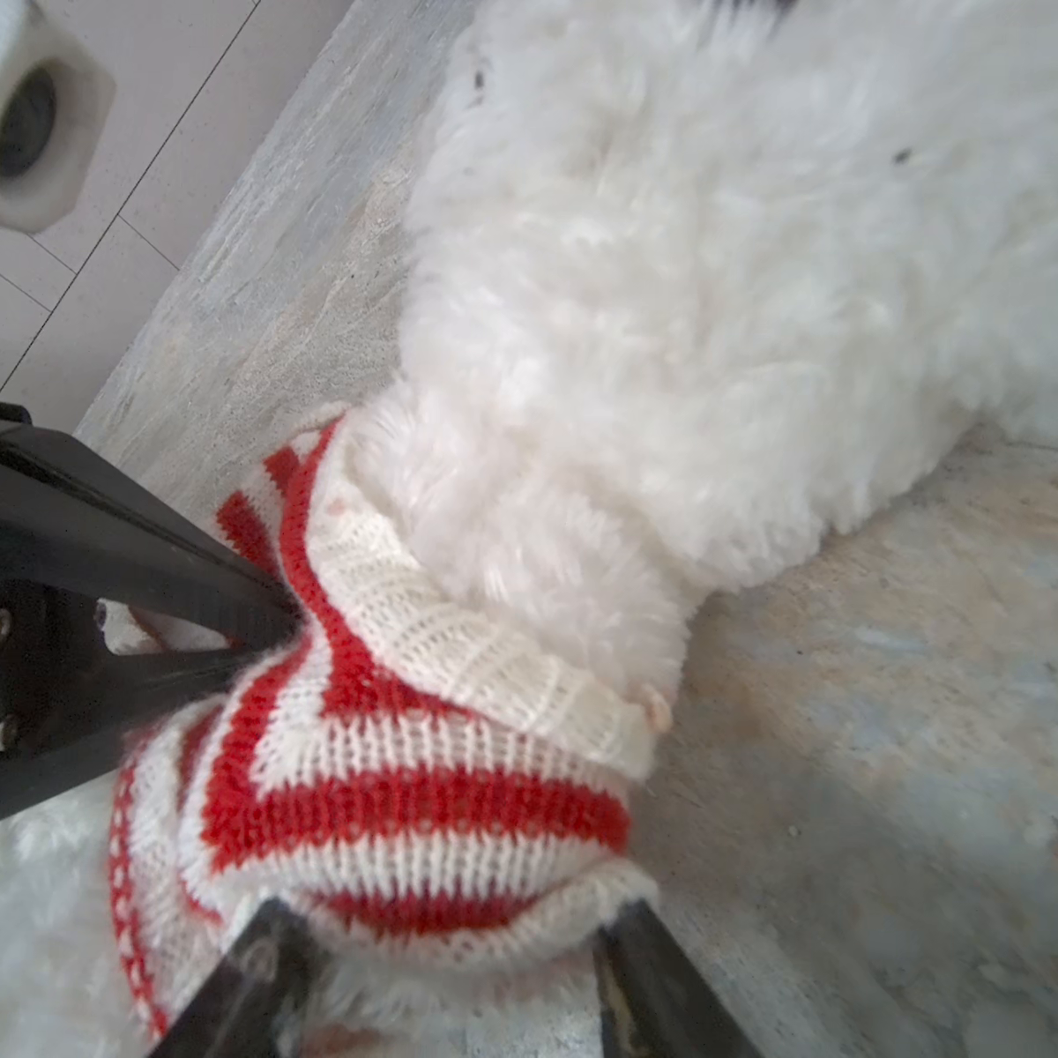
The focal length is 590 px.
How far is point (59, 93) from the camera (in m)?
0.101
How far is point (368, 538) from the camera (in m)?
0.104
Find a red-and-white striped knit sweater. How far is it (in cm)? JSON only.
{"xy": [405, 777], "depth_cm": 8.4}
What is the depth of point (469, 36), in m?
0.114
